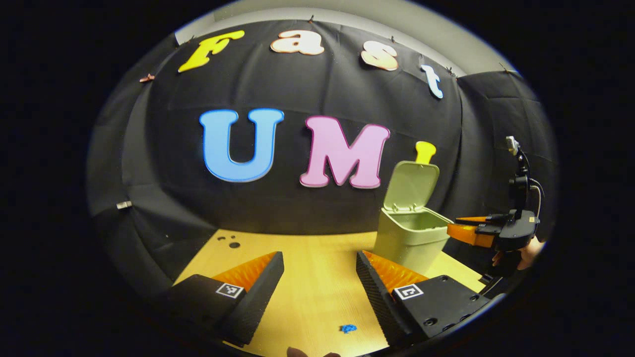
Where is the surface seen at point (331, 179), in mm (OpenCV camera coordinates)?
(52, -19, 633)

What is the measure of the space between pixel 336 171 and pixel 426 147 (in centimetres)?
49.8

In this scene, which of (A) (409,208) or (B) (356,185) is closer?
(A) (409,208)

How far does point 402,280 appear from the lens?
81mm

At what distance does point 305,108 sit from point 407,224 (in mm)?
633

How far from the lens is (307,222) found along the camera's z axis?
71.0 centimetres

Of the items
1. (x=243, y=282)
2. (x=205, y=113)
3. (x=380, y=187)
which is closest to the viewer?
(x=243, y=282)

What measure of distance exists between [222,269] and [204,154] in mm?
505

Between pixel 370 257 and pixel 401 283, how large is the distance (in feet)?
0.175

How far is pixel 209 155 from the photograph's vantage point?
497 mm

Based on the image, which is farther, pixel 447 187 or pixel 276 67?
pixel 447 187

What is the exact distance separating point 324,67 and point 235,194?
2.325ft

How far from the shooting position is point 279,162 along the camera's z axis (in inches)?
22.75

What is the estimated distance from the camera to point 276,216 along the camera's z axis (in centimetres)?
67.4

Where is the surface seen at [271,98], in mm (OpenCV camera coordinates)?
(-175, -361, 493)

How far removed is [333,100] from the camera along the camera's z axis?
0.536m

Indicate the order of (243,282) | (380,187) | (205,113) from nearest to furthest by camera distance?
(243,282) → (205,113) → (380,187)

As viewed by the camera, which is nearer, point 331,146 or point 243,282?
point 243,282

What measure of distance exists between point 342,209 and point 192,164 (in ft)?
2.267

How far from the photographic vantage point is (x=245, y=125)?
499 millimetres

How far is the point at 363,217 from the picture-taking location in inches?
28.39

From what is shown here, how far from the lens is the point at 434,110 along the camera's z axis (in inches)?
23.28

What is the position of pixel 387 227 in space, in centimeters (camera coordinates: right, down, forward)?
(21.3, 15.3, 44.4)
